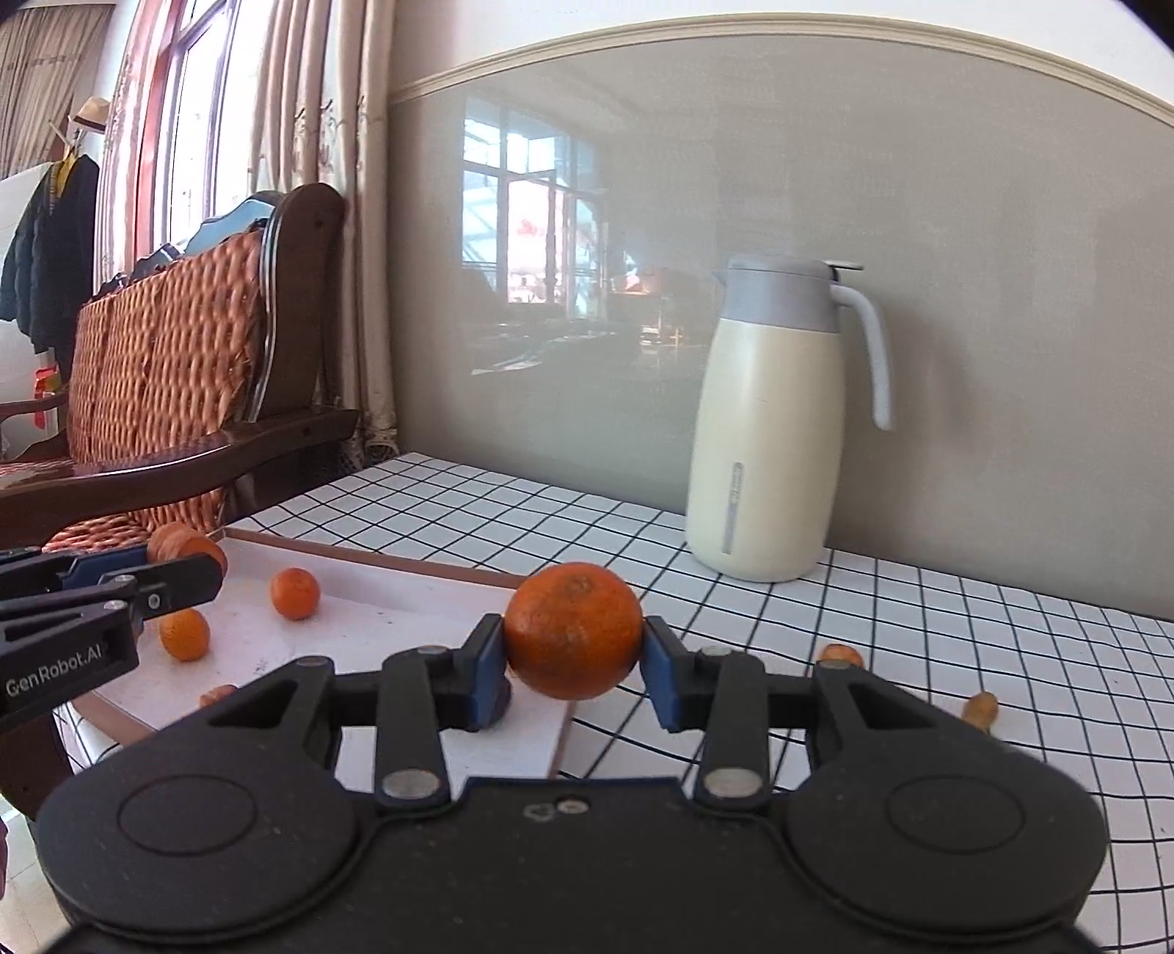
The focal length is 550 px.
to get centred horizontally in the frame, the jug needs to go left.
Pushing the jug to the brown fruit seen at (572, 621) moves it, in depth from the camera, closer
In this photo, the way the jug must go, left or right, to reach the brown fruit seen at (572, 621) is left.
